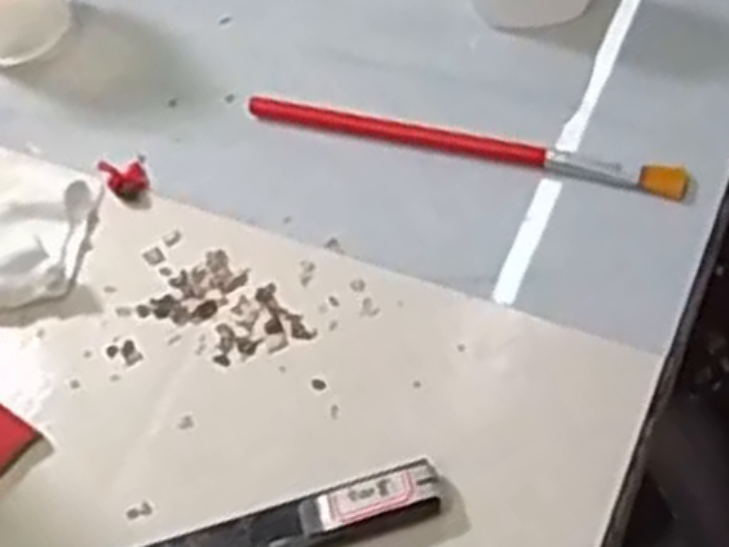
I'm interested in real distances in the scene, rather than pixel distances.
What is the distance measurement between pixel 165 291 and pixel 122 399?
0.035 m

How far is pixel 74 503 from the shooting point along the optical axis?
0.361m

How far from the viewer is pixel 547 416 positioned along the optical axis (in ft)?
1.153

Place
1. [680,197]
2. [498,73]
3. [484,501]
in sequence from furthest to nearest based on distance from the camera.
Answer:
1. [498,73]
2. [680,197]
3. [484,501]

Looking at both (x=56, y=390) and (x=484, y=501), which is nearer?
(x=484, y=501)

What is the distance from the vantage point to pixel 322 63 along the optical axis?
430mm

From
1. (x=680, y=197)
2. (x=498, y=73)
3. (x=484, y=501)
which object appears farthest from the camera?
(x=498, y=73)

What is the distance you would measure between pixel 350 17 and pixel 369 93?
37 mm

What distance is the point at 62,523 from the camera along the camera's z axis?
14.07 inches

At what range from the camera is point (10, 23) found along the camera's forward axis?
44.6 centimetres

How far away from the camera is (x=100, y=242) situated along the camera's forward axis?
1.312 feet

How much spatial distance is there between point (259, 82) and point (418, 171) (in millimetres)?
68

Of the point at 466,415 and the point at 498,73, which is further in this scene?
the point at 498,73

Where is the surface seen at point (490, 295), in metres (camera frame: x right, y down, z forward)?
(0.039, 0.007, 0.372)

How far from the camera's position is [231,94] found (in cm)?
42.4

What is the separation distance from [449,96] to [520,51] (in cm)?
3.0

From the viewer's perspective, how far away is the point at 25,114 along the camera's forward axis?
1.421 ft

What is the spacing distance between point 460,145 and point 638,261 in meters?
0.072

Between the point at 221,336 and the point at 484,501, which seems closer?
the point at 484,501

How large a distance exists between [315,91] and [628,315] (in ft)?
0.445

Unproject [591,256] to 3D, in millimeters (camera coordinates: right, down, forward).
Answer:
(70, -5, 371)

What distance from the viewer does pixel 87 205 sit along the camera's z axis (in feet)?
1.337

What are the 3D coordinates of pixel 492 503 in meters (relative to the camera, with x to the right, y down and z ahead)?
(0.036, 0.063, 0.341)
